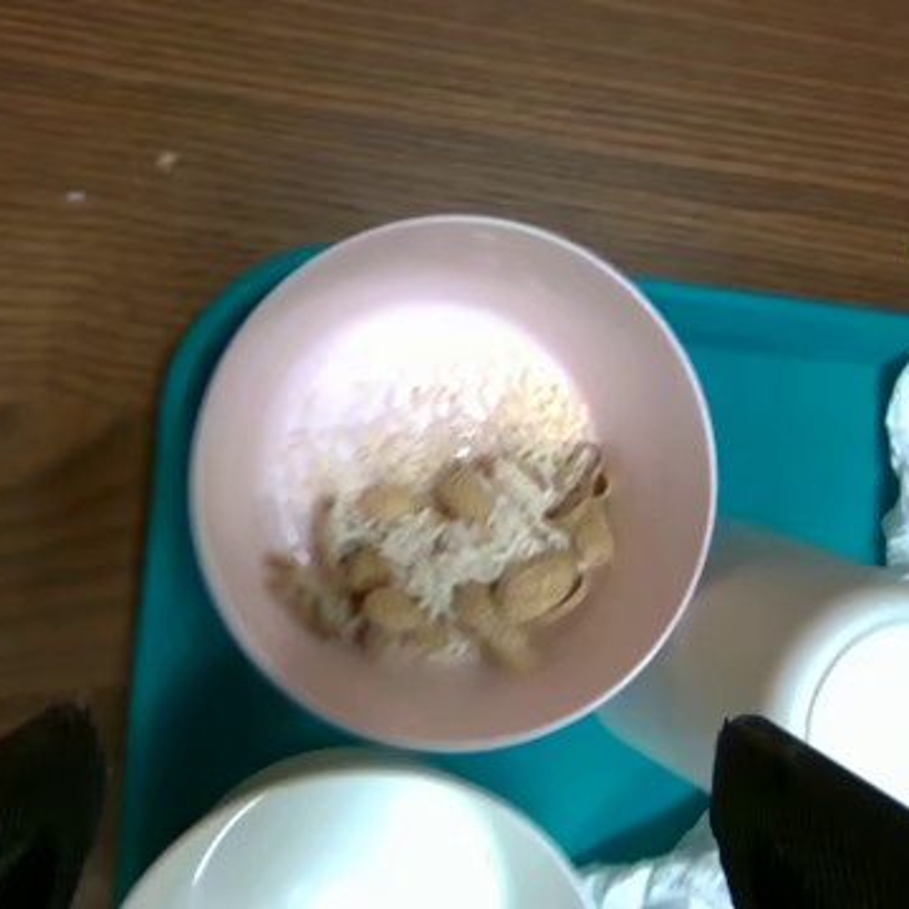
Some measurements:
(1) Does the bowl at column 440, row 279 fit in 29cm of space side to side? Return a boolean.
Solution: True
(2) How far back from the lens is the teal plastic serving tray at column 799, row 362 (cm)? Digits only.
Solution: 24.5
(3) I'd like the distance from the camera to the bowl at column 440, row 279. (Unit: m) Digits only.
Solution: 0.197
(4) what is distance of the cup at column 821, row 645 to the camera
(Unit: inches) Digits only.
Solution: 6.2
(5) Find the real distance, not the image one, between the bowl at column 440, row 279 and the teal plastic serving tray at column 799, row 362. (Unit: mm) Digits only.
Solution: 120
